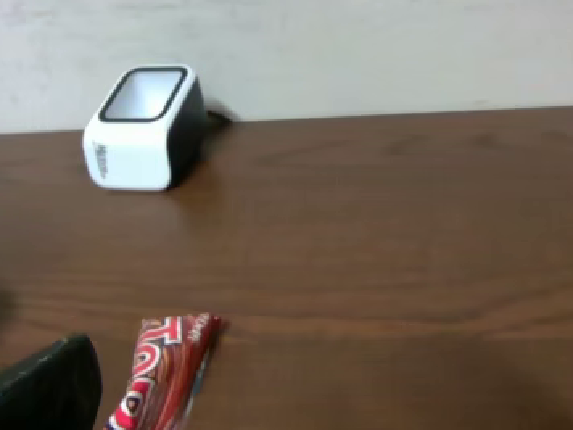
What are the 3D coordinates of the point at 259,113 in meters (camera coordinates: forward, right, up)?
(0.621, -0.030, 0.120)

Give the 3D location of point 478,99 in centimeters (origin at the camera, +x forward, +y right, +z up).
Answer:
(56.2, 21.7, 13.1)

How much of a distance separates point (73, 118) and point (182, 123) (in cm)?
23.7

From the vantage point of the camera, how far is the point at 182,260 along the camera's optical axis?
41.2cm

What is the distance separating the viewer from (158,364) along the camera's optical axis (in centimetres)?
30.1

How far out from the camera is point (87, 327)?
0.368 metres

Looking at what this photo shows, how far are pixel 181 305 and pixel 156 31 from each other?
1.151 ft

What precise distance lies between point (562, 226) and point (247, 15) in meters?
0.384

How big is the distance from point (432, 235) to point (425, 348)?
109 mm

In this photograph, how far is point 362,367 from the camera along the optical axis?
30.0 centimetres

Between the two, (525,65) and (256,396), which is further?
(525,65)

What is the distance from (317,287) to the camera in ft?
1.189

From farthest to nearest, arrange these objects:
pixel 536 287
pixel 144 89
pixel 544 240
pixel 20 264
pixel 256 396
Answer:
pixel 144 89, pixel 20 264, pixel 544 240, pixel 536 287, pixel 256 396

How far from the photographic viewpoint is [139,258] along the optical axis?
424 millimetres

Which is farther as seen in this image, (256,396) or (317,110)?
(317,110)

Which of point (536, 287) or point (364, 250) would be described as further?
point (364, 250)

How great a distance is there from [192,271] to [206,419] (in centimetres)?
13.0

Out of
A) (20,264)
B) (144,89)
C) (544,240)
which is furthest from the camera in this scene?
(144,89)

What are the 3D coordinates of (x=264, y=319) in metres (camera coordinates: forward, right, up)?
(0.346, -0.013, -0.067)

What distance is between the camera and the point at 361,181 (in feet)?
1.545

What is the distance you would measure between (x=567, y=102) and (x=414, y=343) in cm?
39.4

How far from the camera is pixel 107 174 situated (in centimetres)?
50.6

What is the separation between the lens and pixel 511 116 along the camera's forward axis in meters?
0.534
